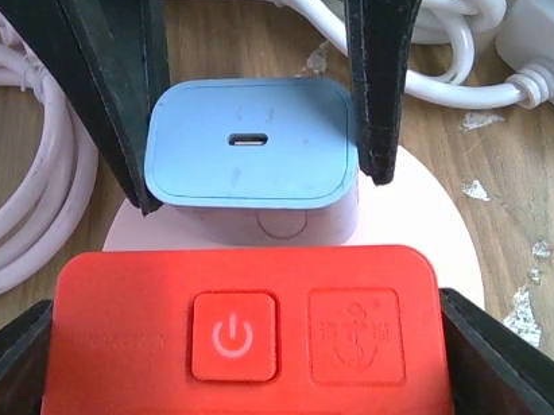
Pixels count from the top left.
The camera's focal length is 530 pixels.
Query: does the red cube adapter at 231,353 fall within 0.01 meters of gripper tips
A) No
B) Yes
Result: A)
